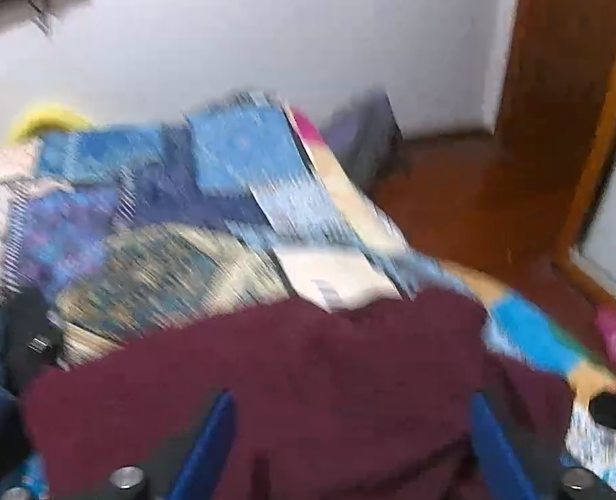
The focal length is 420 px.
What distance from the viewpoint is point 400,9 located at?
152.4 centimetres

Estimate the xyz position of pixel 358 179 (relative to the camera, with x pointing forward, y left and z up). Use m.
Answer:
(1.487, -0.182, 0.257)

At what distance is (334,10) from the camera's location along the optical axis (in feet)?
4.657

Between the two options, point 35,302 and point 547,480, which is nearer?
point 547,480

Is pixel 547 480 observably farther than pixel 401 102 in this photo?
No

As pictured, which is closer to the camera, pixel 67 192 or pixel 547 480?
pixel 547 480

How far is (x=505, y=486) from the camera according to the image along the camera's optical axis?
7.7 centimetres

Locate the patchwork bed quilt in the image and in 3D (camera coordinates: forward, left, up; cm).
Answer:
(190, 192), at (63.1, 18.5, 9.2)

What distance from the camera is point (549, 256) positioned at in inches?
50.45

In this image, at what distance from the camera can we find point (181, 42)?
125.6 cm

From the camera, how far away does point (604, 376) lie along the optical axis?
280 millimetres

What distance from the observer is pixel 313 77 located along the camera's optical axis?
1565mm

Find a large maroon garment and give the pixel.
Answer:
[325, 449]

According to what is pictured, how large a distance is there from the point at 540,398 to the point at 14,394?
1.330 feet

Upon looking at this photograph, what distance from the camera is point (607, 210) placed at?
99.9cm

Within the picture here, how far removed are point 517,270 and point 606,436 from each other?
43.94 inches

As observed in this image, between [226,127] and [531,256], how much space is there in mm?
1104

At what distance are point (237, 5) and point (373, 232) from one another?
3.650 ft

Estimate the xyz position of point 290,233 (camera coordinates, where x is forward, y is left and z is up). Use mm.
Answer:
(562, 24, 23)
